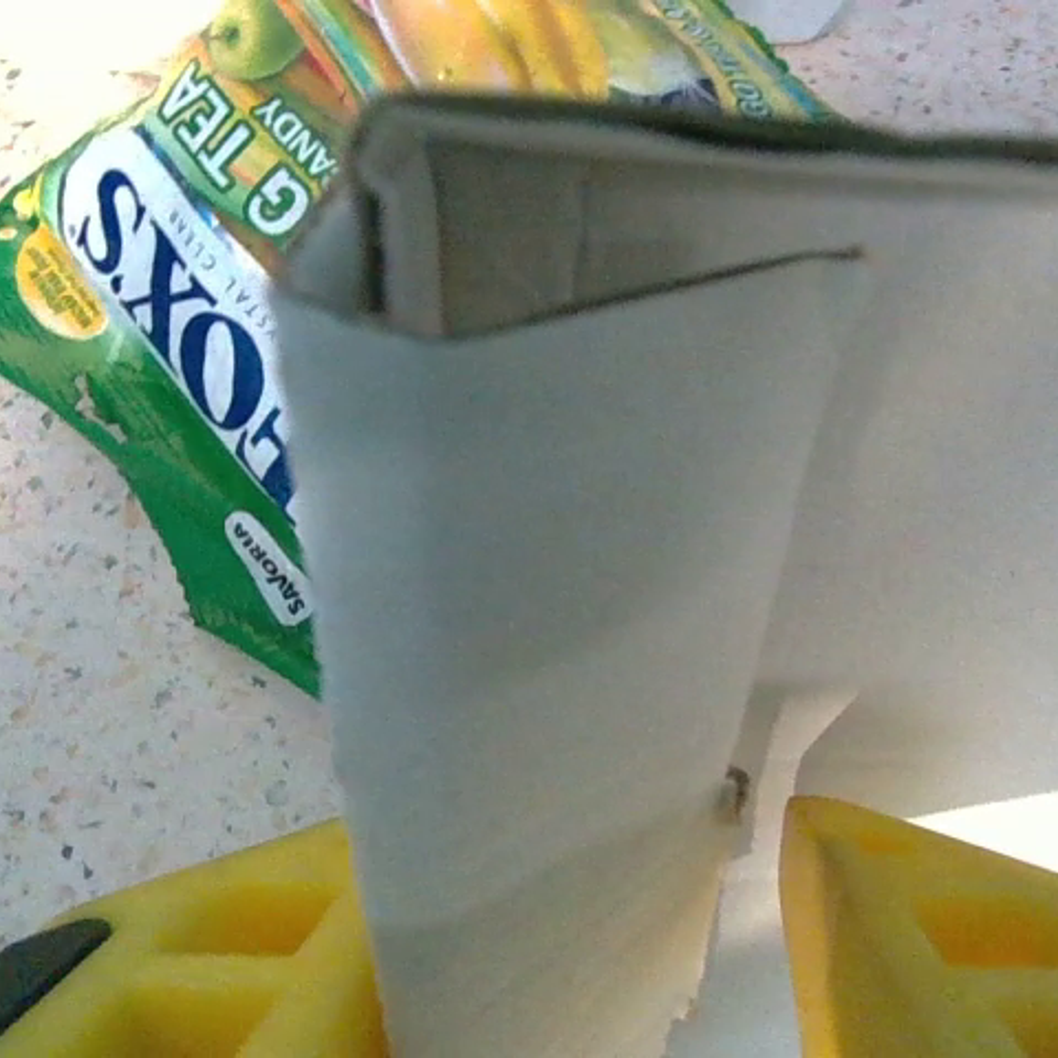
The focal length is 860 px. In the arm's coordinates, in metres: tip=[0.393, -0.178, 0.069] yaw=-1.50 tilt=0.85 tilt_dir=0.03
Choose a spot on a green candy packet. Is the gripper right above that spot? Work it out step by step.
Green candy packet: pixel (173, 331)
Where the gripper would land: (610, 852)
Offset right in the picture ~ -0.081 m
Offset up in the picture ~ 0.087 m
Picture right, in the arm's axes = (cos(yaw), sin(yaw)) = (cos(-1.50), sin(-1.50)) = (0.071, -0.997)
Picture up, in the arm's axes = (-sin(yaw), cos(yaw)) = (0.997, 0.071)
Move = offset right * picture right + offset up * picture up = -0.081 * (0.071, -0.997) + 0.087 * (0.997, 0.071) = (0.081, 0.087) m
Goal = tip + move = (0.393, -0.178) + (0.081, 0.087) = (0.474, -0.091) m
Length of the move = sqrt(0.081**2 + 0.087**2) = 0.119 m
Lined up (within 0.02 m)? 0.119 >= 0.02, so no
